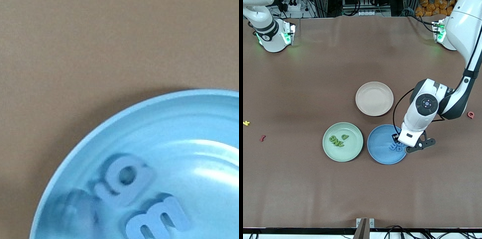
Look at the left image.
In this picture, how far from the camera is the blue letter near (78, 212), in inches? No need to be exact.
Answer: 9 in
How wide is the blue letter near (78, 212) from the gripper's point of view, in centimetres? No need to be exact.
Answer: 2 cm
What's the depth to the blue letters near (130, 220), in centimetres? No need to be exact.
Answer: 22 cm
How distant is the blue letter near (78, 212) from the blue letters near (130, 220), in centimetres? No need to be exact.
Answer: 3 cm
